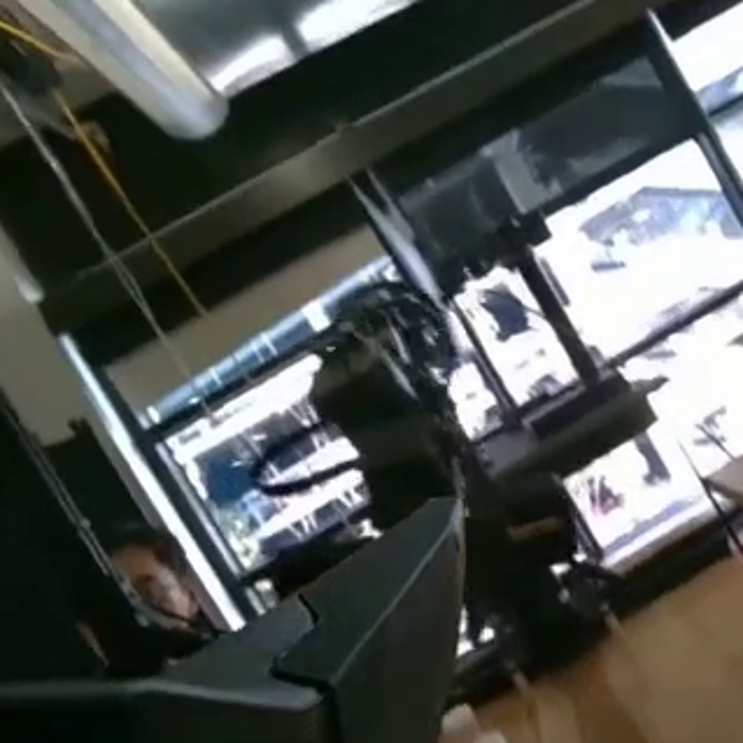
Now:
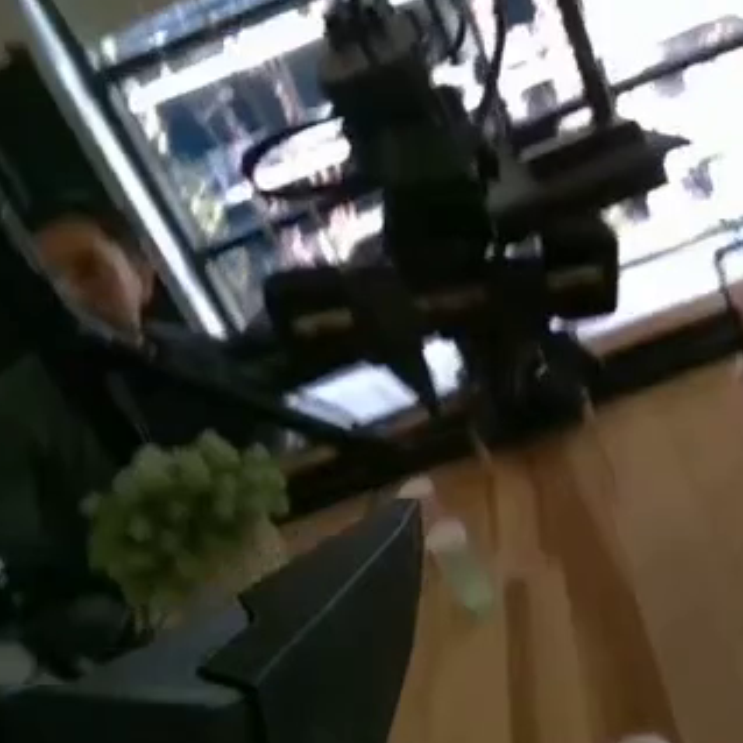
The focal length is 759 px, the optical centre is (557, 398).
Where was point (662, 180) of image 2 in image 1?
[653, 420]
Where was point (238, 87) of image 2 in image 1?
[269, 430]
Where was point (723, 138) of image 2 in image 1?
[715, 387]
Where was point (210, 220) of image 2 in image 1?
[247, 554]
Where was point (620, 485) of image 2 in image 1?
[652, 681]
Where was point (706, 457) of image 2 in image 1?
[727, 638]
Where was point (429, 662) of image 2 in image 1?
out of view
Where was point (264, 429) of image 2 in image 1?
hidden
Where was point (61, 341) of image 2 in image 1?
[124, 637]
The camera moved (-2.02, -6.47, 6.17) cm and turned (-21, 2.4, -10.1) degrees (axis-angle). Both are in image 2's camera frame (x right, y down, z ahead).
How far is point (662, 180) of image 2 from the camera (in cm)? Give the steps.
In image 1: (653, 420)
Lens distortion: small
Without the rotation = (653, 420) rotated by (21, -2.4, 10.1) degrees = (645, 149)
Disparity in y = 149 - 180 = -31 px
Pixels from centre = 149 - 398 = -249 px
Depth = (focal length * move down - pixels from centre * move ahead) / disparity = (759 * (-6.47) - (-249) * 6.17) / (-31) = (-4910.73 - (-1536.33)) / (-31) = -3374.4 / (-31) = 108.9 cm
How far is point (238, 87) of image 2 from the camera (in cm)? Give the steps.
In image 1: (269, 430)
Lens distortion: small
Without the rotation = (269, 430) rotated by (21, -2.4, 10.1) degrees = (236, 82)
Disparity in y = 82 - 87 = -5 px, too small to triangulate
Estimated depth ~ 304.5 cm
